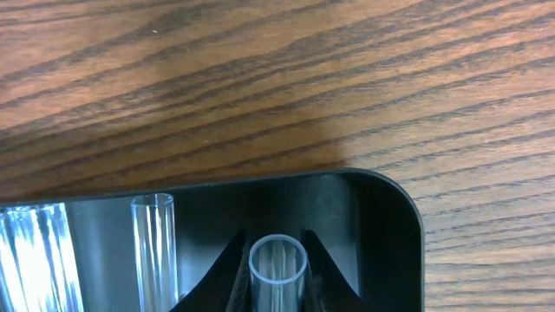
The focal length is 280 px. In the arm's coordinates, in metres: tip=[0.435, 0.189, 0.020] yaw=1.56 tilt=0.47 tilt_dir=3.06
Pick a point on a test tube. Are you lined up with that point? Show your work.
Test tube: pixel (151, 206)
Spot straight below the gripper: (281, 213)
Error right in the image ~ -0.061 m
Error up in the image ~ 0.003 m
Image right, in the arm's axes = (cos(yaw), sin(yaw)) = (cos(1.56), sin(1.56)) = (0.011, 1.000)
Image up, in the arm's axes = (-sin(yaw), cos(yaw)) = (-1.000, 0.011)
Move = error right * image right + error up * image up = -0.061 * (0.011, 1.000) + 0.003 * (-1.000, 0.011) = (-0.004, -0.061) m
Goal = tip + move = (0.435, 0.189) + (-0.004, -0.061) = (0.431, 0.128) m
Distance to move = sqrt((-0.004)**2 + (-0.061)**2) = 0.061 m
Lined up (within 0.02 m)? 0.061 >= 0.02, so no
